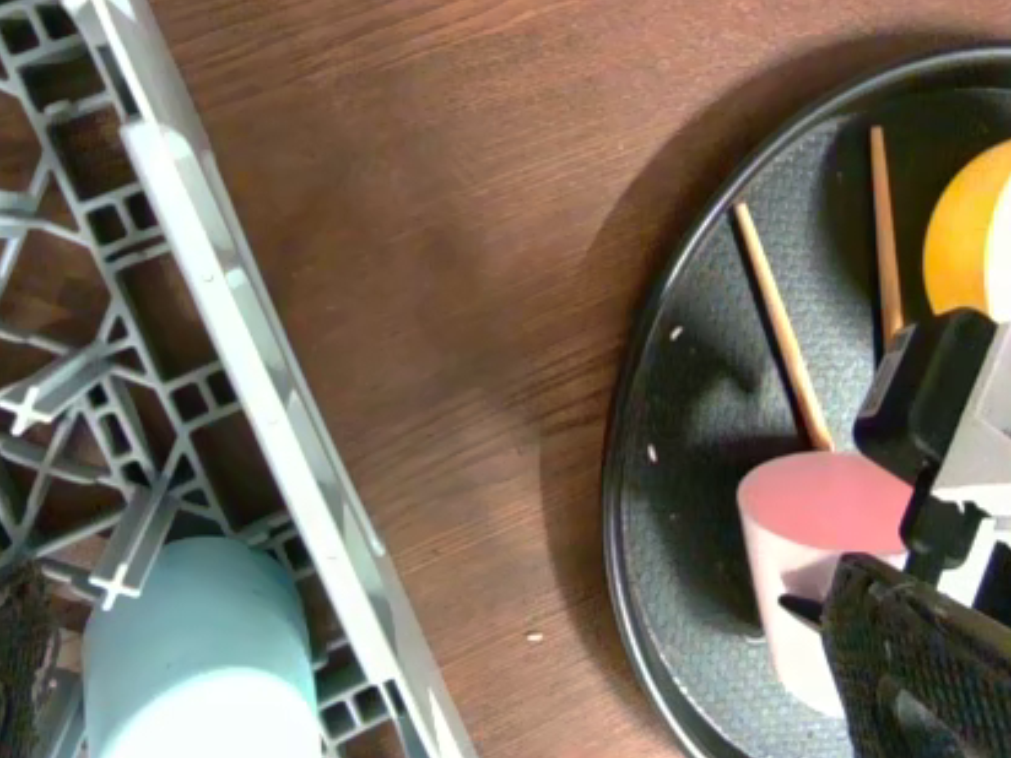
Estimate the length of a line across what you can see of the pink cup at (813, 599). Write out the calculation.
Physical size ≈ 9.4 cm
Endpoints: (805, 703), (826, 451)
Apparent size = √((826 − 805)² + (703 − 451)²) = 253 px
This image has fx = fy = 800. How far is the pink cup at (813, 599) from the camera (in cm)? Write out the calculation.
Depth = focal length × physical size ÷ apparent size = 800 × 9.4 ÷ 253 = 29.7 cm
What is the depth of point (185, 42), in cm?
28.3
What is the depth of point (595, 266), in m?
0.323
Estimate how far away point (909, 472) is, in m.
0.197
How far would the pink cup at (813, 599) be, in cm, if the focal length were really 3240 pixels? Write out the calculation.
Depth = focal length × physical size ÷ apparent size = 3240 × 9.4 ÷ 253 = 120.4 cm
